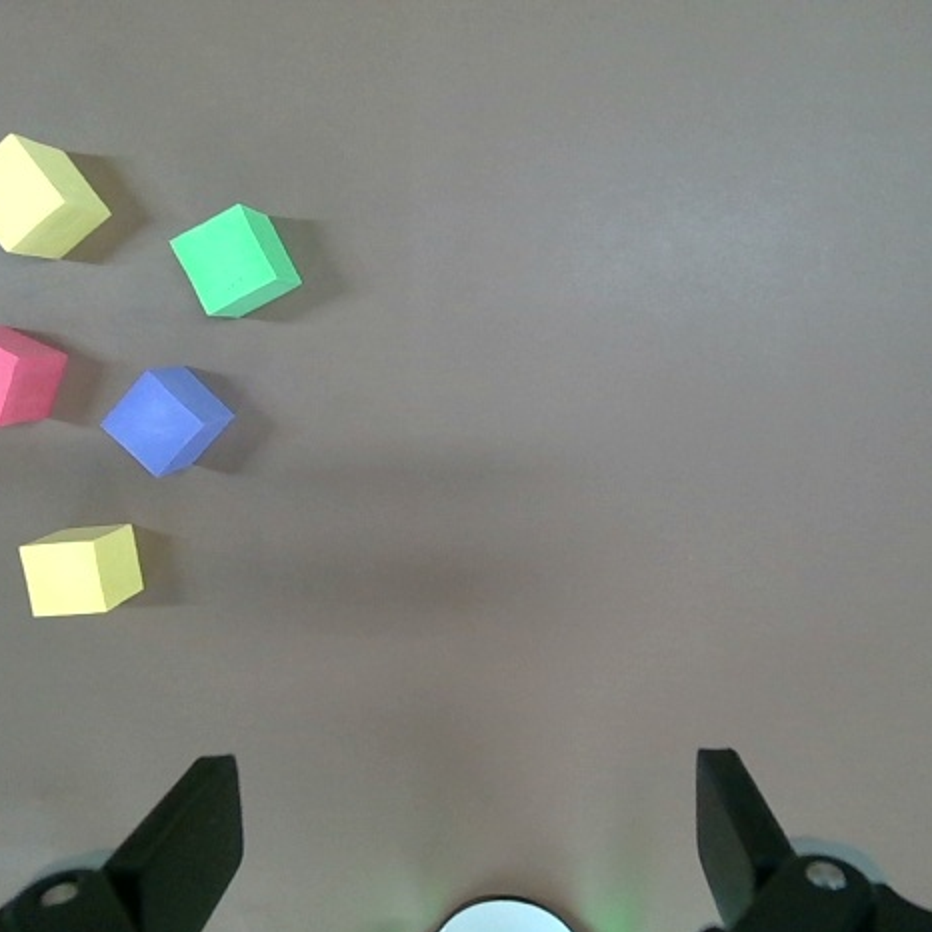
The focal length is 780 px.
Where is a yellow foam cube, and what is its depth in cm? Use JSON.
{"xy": [29, 195], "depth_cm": 56.1}
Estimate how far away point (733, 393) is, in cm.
62.3
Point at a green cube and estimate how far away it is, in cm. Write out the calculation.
Pixel: (233, 259)
Endpoints: (193, 284), (278, 240)
Apparent span = sqrt((278 - 193)^2 + (284 - 240)^2) = 96 px
True span ≈ 7.2 cm
Depth = focal length * true span / apparent span = 780 * 7.2 / 96 = 58.5 cm
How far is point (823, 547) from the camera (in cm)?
64.3
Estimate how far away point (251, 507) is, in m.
0.663
